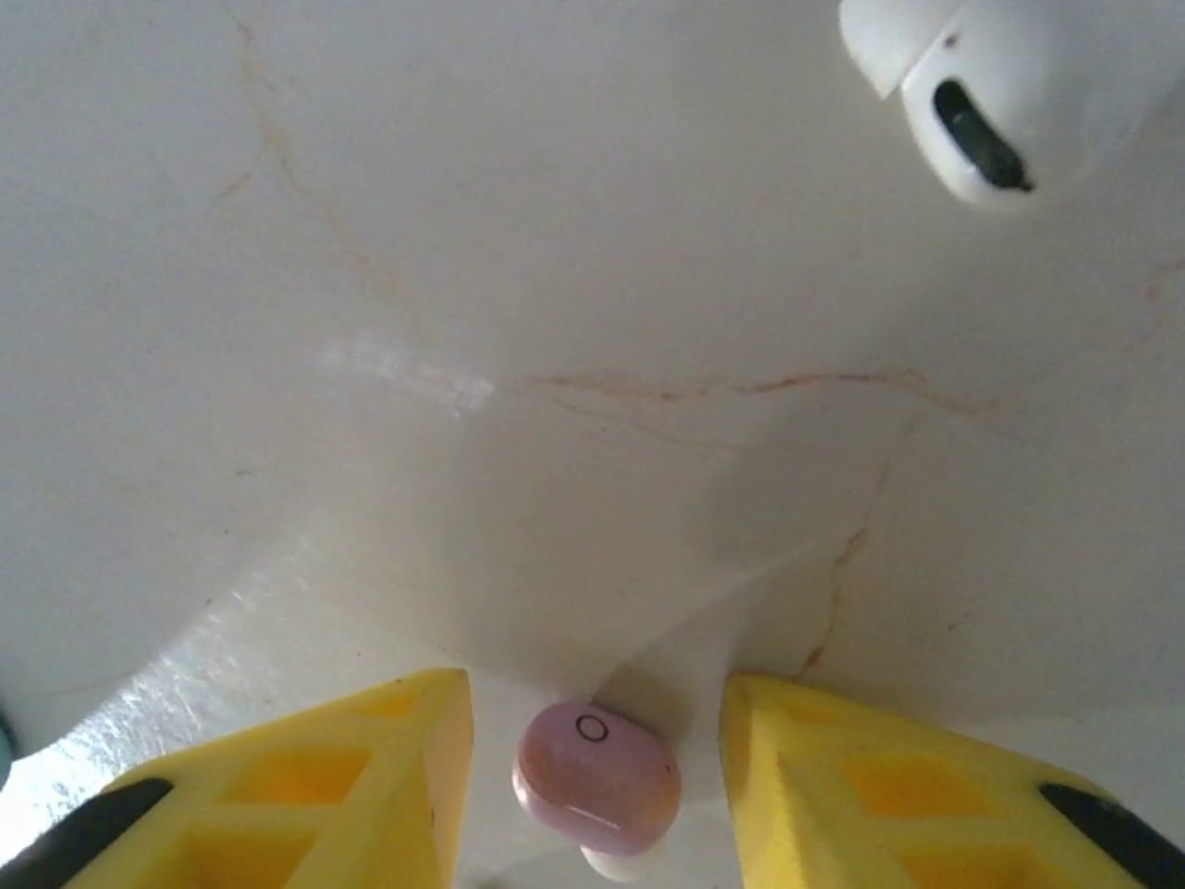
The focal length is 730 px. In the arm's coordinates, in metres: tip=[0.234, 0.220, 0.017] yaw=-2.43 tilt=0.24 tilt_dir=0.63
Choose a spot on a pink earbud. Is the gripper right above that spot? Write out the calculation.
Pink earbud: pixel (597, 778)
Going straight down, the gripper lands at: (599, 705)
Error right in the picture ≈ 0.002 m
Error up in the picture ≈ -0.004 m
Picture right, in the arm's axes = (cos(yaw), sin(yaw)) = (cos(-2.43), sin(-2.43)) = (-0.757, -0.653)
Picture up, in the arm's axes = (-sin(yaw), cos(yaw)) = (0.653, -0.757)
Move = error right × picture right + error up × picture up = 0.002 × (-0.757, -0.653) + (-0.004) × (0.653, -0.757) = (-0.004, 0.002) m
Goal = tip + move = (0.234, 0.220) + (-0.004, 0.002) = (0.230, 0.222) m
Distance to move = √((-0.004)² + 0.002²) = 0.004 m
Lined up (within 0.02 m)? 0.004 < 0.02, so yes
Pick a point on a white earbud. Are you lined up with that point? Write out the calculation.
White earbud: pixel (972, 84)
Going straight down, the gripper lands at: (599, 705)
Error right in the picture ≈ 0.029 m
Error up in the picture ≈ 0.072 m
Picture right, in the arm's axes = (cos(yaw), sin(yaw)) = (cos(-2.43), sin(-2.43)) = (-0.757, -0.653)
Picture up, in the arm's axes = (-sin(yaw), cos(yaw)) = (0.653, -0.757)
Move = error right × picture right + error up × picture up = 0.029 × (-0.757, -0.653) + 0.072 × (0.653, -0.757) = (0.025, -0.073) m
Goal = tip + move = (0.234, 0.220) + (0.025, -0.073) = (0.259, 0.147) m
Distance to move = √(0.025² + (-0.073)²) = 0.077 m
Lined up (within 0.02 m)? 0.077 ≥ 0.02, so no
